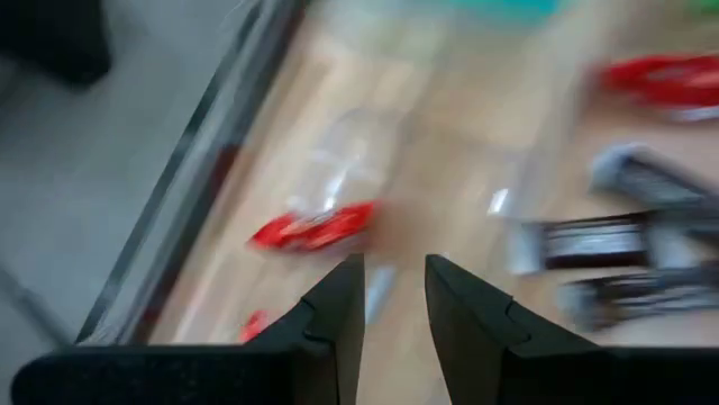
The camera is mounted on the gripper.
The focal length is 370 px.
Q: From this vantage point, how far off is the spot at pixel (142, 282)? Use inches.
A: Maybe 11.2 inches.
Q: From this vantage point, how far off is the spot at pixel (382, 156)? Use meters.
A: 0.254 meters.
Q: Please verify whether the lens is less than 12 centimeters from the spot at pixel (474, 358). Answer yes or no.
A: yes
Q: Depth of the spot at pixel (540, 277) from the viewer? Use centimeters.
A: The camera is 20.2 centimeters from the spot at pixel (540, 277).
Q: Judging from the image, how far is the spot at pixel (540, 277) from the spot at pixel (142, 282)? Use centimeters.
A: Estimated: 28.6 centimeters.
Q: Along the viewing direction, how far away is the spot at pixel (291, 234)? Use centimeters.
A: Roughly 23.4 centimeters.
